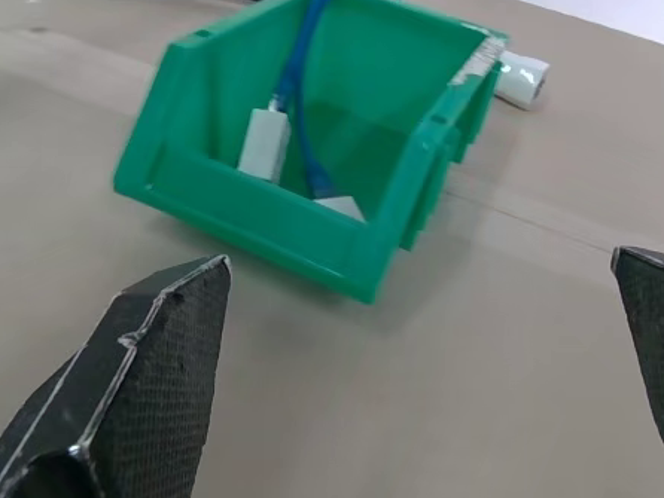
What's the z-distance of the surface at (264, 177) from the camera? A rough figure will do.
Looks like 10 in.

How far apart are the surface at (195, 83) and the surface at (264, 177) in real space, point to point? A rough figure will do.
About 2 in.

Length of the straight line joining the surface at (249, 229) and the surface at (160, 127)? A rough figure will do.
Straight line: 2 in.

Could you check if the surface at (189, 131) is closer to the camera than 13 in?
yes

